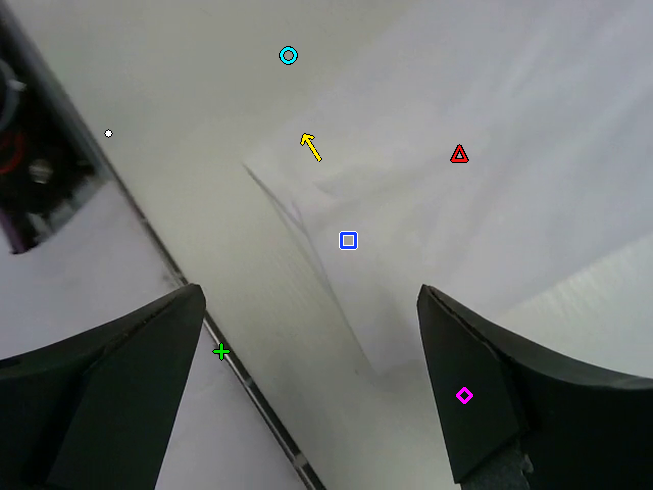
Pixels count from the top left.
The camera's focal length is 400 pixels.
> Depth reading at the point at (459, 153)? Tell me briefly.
24.6 centimeters from the camera.
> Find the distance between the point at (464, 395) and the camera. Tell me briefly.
Looks like 10.2 centimeters.
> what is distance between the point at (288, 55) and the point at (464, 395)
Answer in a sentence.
The distance is about 25.1 centimeters.
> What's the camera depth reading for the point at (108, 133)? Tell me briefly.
Estimated at 31.4 centimeters.
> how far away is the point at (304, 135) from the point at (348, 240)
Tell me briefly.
Approximately 7.8 centimeters.
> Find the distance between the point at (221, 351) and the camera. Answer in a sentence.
Its depth is about 29.0 centimeters.
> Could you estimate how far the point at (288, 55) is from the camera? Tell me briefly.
About 27.4 centimeters from the camera.
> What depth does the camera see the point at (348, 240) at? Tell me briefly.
Looks like 26.5 centimeters.
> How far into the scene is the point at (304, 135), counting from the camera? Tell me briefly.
27.2 centimeters, roughly.
